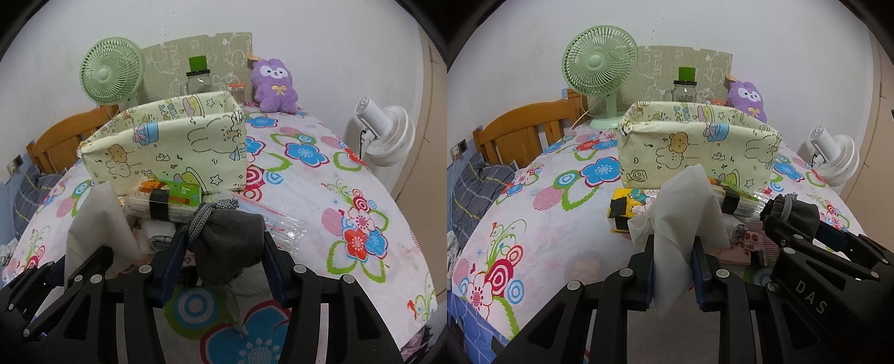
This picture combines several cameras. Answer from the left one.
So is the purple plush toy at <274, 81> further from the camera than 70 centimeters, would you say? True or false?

False

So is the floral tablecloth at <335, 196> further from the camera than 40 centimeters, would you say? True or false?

False

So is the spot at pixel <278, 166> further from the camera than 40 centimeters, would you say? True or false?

False

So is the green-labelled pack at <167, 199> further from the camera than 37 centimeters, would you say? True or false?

False

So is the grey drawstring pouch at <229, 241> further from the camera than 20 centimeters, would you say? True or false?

False

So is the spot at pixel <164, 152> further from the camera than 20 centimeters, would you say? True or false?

False

